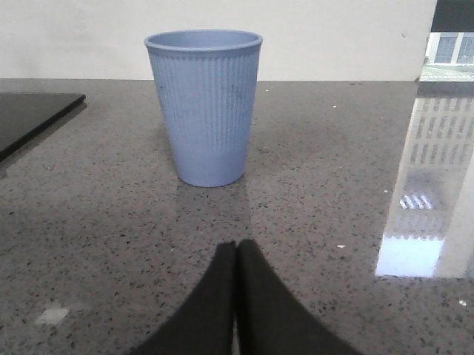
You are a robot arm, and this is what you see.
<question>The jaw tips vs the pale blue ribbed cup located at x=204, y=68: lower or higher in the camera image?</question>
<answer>lower</answer>
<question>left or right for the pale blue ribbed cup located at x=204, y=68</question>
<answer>left</answer>
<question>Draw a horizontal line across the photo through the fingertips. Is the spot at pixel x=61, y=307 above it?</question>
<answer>no</answer>
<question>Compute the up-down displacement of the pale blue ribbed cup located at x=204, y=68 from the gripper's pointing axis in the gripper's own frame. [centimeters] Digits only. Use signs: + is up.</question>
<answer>5.1</answer>
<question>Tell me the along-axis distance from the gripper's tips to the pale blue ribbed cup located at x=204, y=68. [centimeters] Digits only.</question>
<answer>13.6</answer>
